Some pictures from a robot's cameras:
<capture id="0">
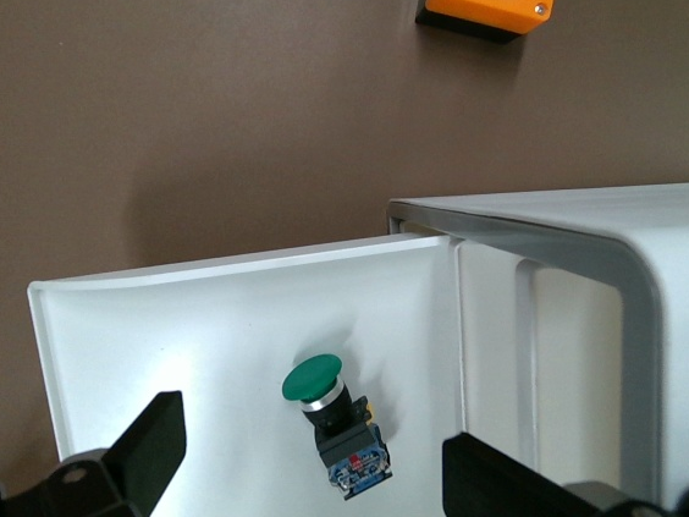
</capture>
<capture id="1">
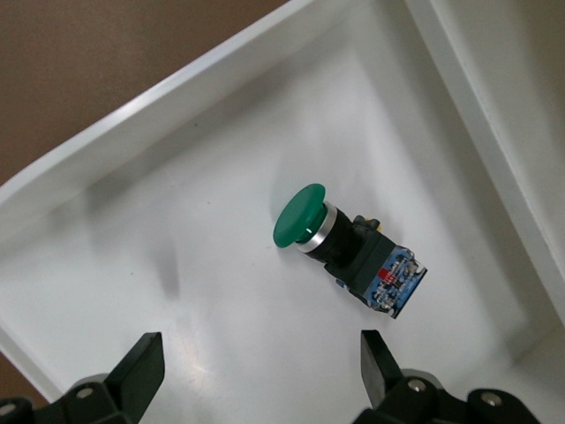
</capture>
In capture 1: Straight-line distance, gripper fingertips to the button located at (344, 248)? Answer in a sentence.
The gap from the gripper tips to the button located at (344, 248) is around 6.0 cm.
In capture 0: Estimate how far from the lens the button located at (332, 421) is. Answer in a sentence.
The distance from the camera to the button located at (332, 421) is 27.2 cm.
